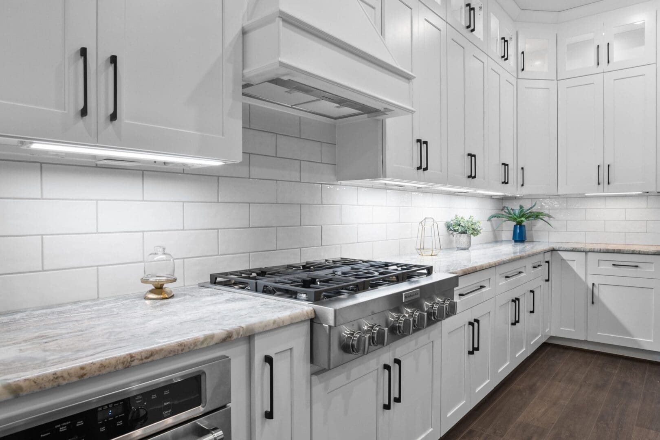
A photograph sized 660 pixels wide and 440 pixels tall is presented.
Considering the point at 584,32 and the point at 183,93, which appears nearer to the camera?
the point at 183,93

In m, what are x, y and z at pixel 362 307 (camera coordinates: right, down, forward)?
(0.11, 0.30, 1.46)

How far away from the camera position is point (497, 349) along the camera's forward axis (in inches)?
109

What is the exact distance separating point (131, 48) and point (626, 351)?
4256 mm

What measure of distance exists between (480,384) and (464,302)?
61 centimetres

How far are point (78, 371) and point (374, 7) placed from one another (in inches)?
78.8

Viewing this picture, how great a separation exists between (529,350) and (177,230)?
2.93 meters

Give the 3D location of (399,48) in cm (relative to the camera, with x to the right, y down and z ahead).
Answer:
(37, -92, 232)

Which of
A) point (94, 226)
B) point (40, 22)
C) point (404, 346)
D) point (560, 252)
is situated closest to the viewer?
point (40, 22)

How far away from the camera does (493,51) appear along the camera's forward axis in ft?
11.5

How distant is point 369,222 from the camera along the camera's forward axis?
270cm

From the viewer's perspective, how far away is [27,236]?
4.39 ft

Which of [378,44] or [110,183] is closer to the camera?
[110,183]

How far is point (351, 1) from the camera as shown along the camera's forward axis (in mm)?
1774

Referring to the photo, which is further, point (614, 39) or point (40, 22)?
point (614, 39)

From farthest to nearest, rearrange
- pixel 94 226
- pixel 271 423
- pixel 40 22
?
pixel 94 226 > pixel 271 423 > pixel 40 22

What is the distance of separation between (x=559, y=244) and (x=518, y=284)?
141cm

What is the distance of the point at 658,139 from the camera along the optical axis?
368cm

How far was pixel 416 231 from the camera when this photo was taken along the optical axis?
10.4 ft

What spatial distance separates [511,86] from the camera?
3.87m

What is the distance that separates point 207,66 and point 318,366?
3.33ft

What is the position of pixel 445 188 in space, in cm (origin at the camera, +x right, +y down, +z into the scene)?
(81, -22, 304)

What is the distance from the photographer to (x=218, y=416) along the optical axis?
3.57ft
